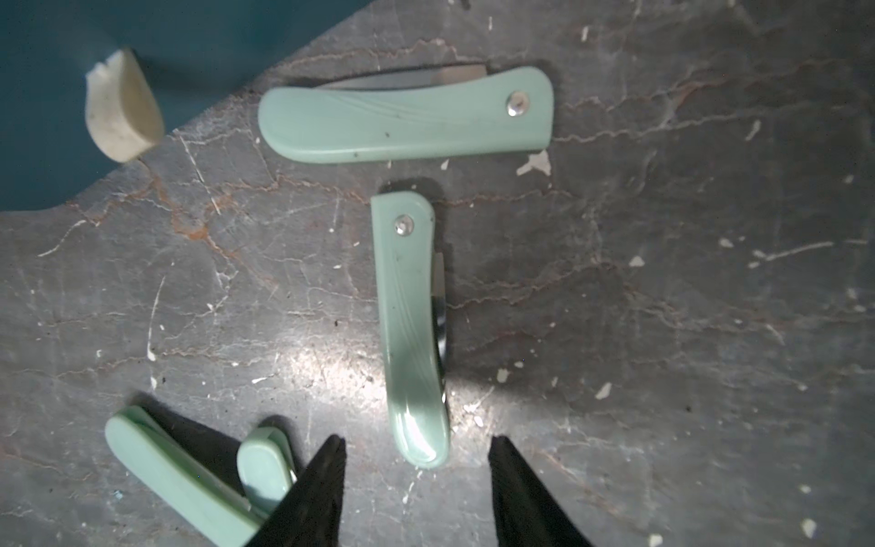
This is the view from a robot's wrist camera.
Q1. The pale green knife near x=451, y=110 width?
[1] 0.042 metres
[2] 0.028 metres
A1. 2

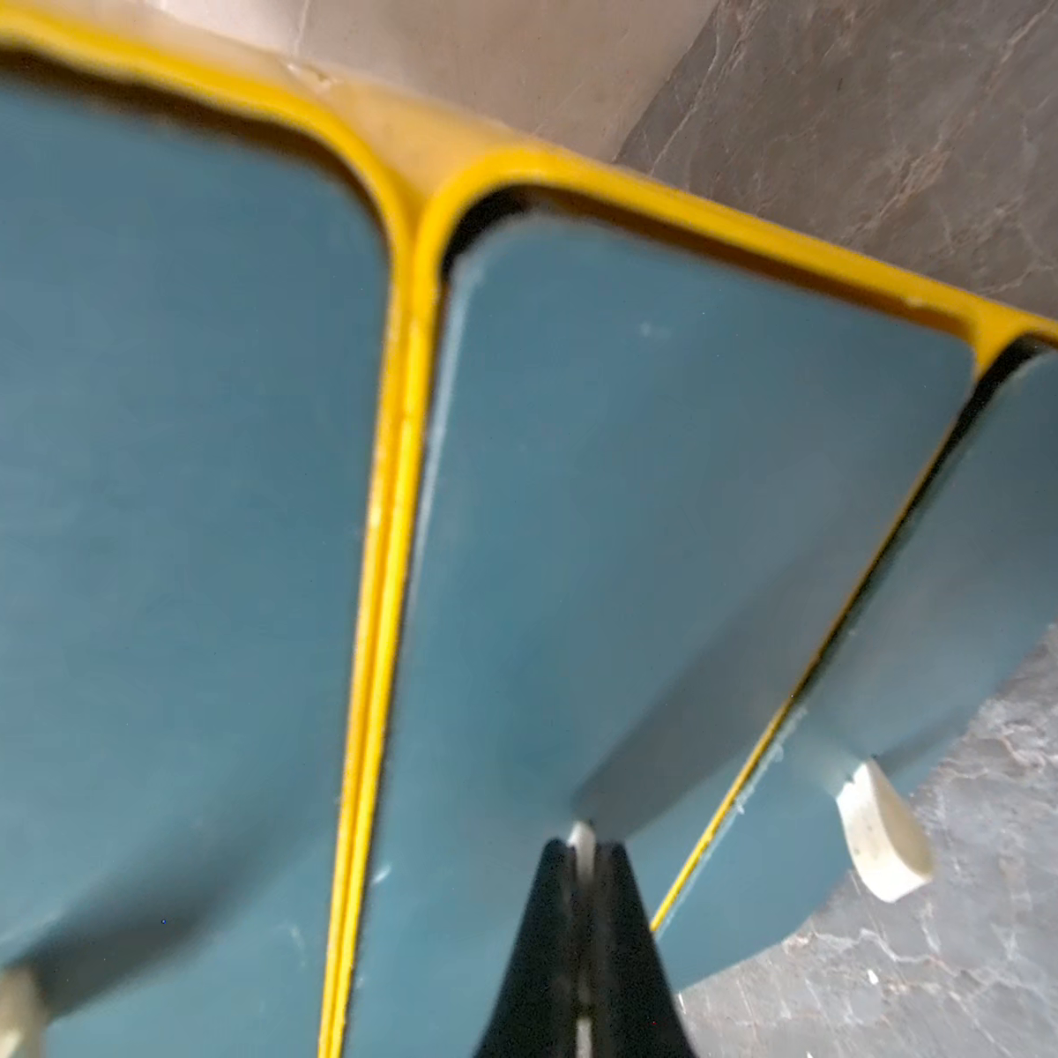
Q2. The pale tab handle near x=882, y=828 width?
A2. 0.015 metres

